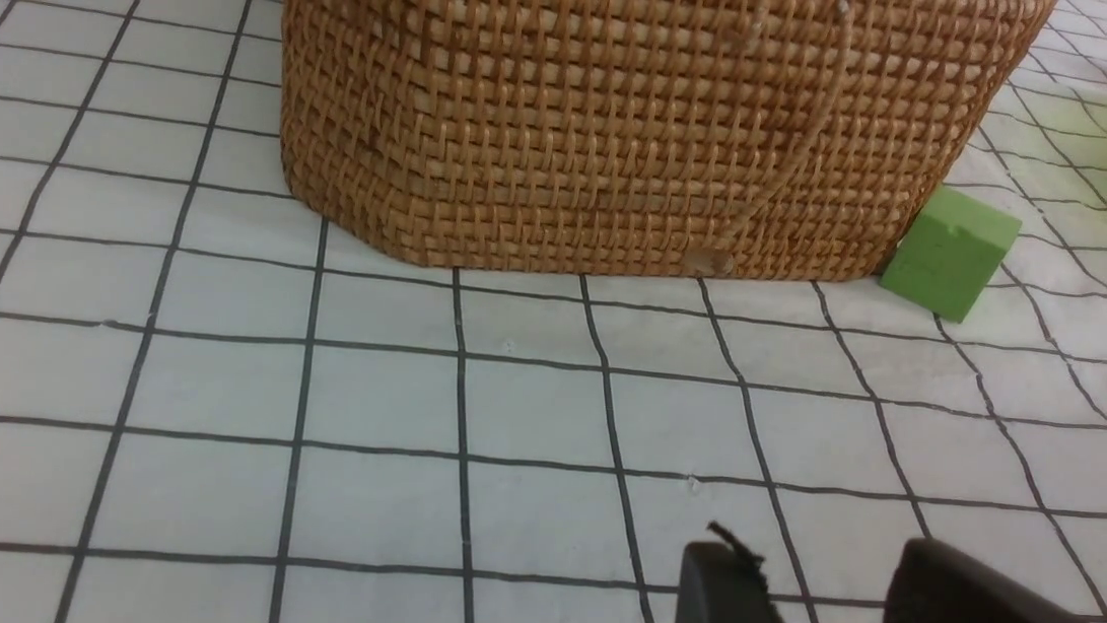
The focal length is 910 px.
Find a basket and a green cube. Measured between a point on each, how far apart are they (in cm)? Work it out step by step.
Basket: at (676, 138), depth ≈ 30.5 cm
Green cube: at (956, 245), depth ≈ 34.8 cm
Offset across the image ≈ 11.9 cm
Depth offset = 34.8 - 30.5 = 4.3 cm
Straight-line distance = √(offset across the image² + depth offset²) = √(11.9² + 4.3²) = 12.7 cm
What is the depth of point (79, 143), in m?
0.341
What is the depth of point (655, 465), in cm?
28.1
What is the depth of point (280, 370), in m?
0.279
